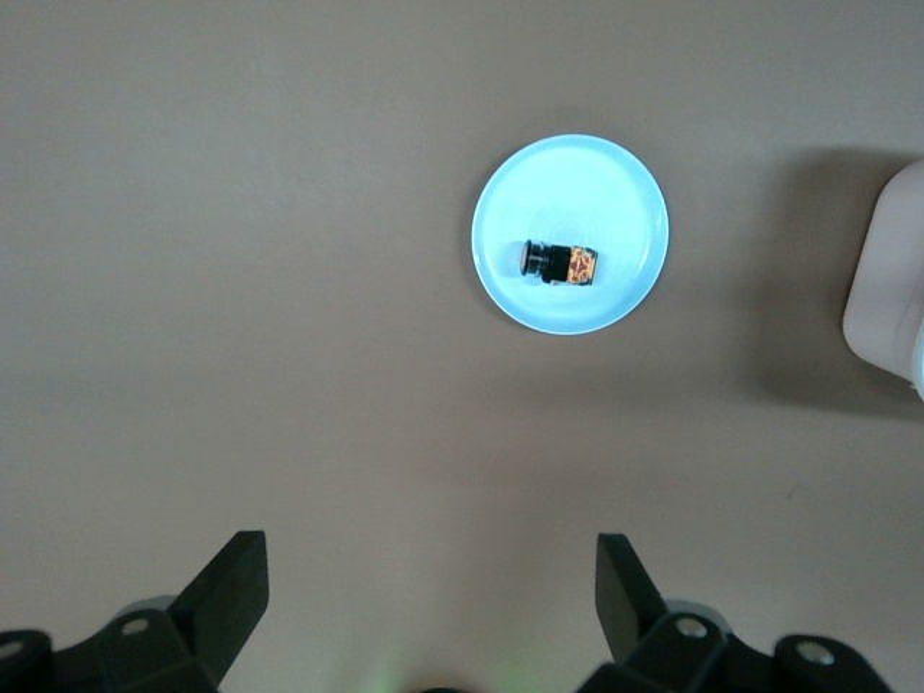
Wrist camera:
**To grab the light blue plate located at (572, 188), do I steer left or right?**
right

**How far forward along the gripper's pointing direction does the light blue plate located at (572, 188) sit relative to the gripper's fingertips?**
387 mm

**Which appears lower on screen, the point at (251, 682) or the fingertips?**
the point at (251, 682)

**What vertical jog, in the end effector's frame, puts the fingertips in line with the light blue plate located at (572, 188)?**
186 mm up

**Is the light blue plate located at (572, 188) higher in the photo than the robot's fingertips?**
yes

